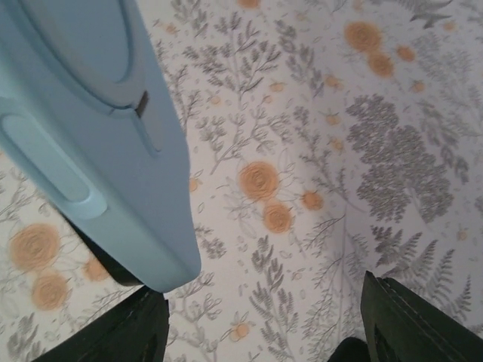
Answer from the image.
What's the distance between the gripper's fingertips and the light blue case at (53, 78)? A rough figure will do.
roughly 8 centimetres
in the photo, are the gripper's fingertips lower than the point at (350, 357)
no
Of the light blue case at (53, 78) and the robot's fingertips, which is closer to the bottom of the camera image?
the robot's fingertips
